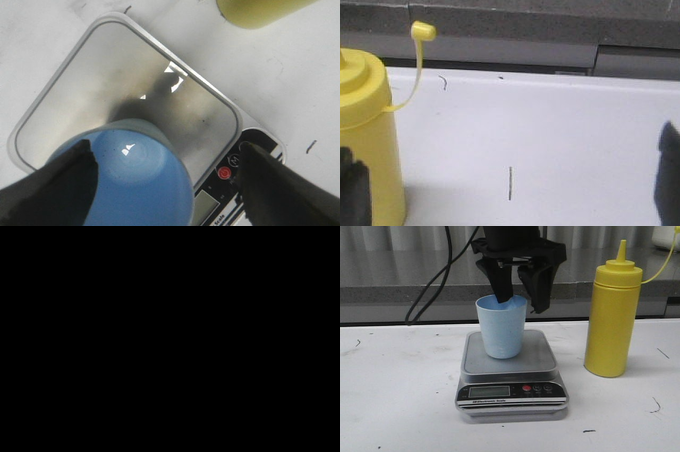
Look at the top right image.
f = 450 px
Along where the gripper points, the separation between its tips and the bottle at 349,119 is 150 millimetres.
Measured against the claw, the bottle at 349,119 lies left.
